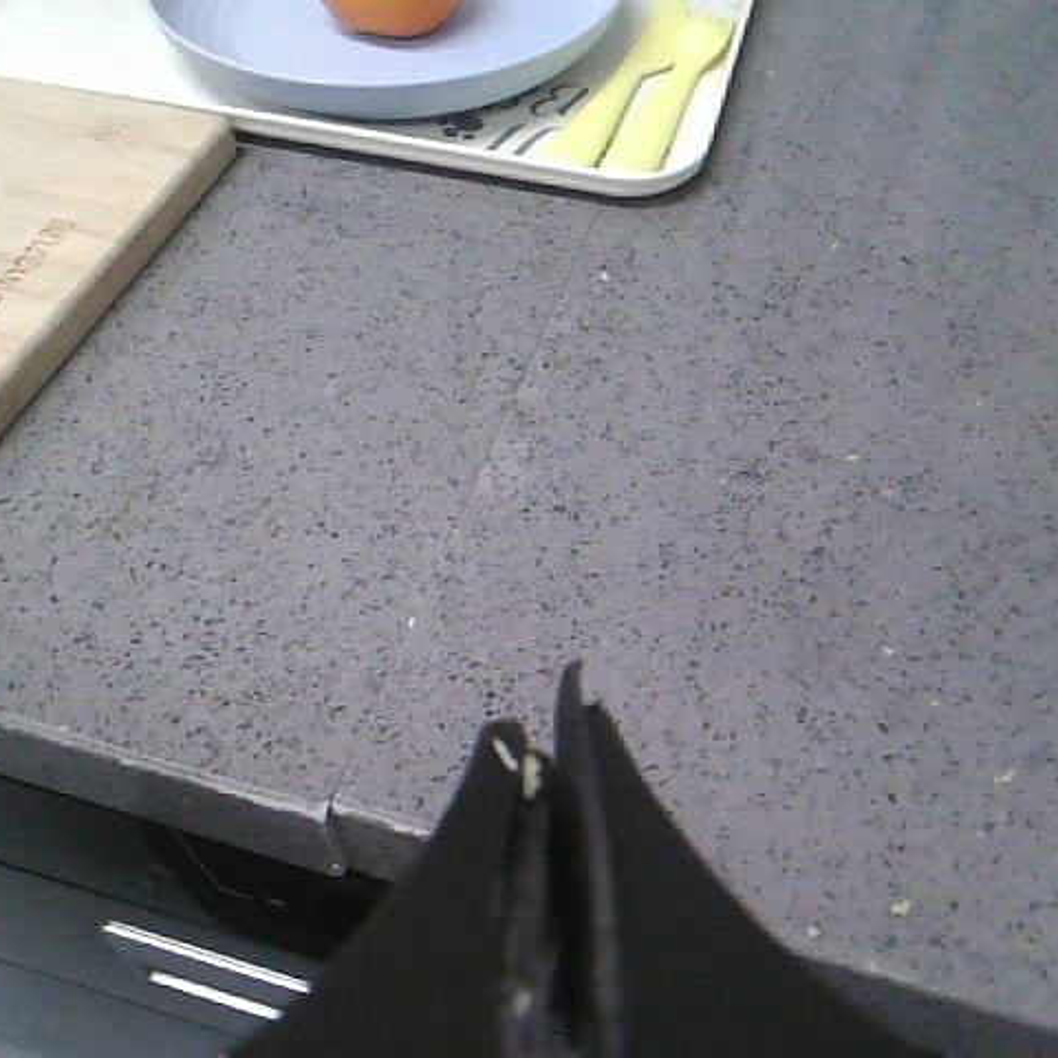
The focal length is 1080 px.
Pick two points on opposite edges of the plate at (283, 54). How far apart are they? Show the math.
Physical span ≈ 16.4 cm
Edge pixels: (190, 59), (578, 59)
Apparent span = 578 − 190 = 388 px
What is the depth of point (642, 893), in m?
0.079
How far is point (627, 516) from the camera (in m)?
0.332
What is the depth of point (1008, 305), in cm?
40.1
